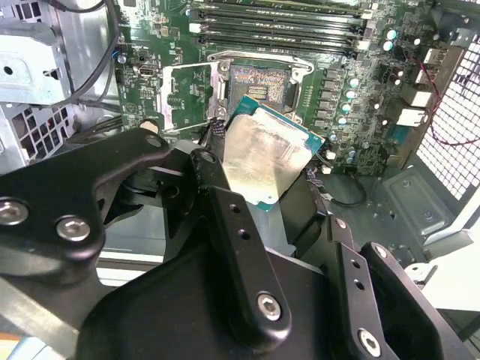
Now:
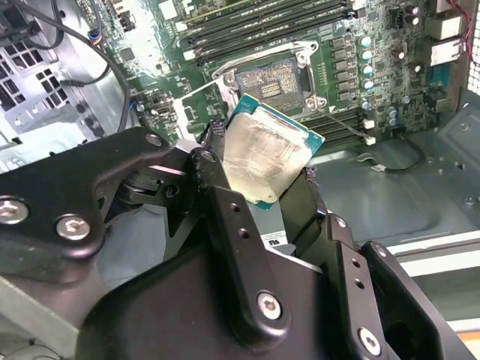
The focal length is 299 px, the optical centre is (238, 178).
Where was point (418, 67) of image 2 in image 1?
[385, 121]
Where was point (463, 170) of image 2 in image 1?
[394, 220]
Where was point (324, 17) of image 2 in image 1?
[328, 46]
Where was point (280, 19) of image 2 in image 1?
[290, 32]
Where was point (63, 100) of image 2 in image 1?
[34, 16]
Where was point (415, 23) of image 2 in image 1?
[396, 84]
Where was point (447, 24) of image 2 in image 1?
[420, 95]
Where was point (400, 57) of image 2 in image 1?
[375, 107]
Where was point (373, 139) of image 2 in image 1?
[329, 169]
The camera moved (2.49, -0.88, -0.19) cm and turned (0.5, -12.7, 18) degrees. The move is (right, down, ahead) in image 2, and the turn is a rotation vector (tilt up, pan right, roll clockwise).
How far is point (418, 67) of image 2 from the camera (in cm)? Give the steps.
In image 1: (385, 121)
Lens distortion: small
Corrected for the turn = (385, 121) rotated by (-0.5, 12.7, -18) degrees = (447, 56)
Shift in x = 447 - 418 = 29 px
Pixels from centre = 447 - 238 = 209 px
Depth = (focal length * move right - pixels from centre * move ahead) / shift = (299 * 2.49 - 209 * (-0.19)) / 29 = (744.51 - (-39.71)) / 29 = 784.22 / 29 = 27.0 cm
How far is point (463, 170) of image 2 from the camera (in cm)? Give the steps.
In image 1: (394, 220)
Lens distortion: small
Corrected for the turn = (394, 220) rotated by (-0.5, 12.7, -18) degrees = (497, 160)
Shift in x = 497 - 463 = 34 px
Pixels from centre = 497 - 238 = 259 px
Depth = (focal length * move right - pixels from centre * move ahead) / shift = (299 * 2.49 - 259 * (-0.19)) / 34 = (744.51 - (-49.21)) / 34 = 793.72 / 34 = 23.3 cm
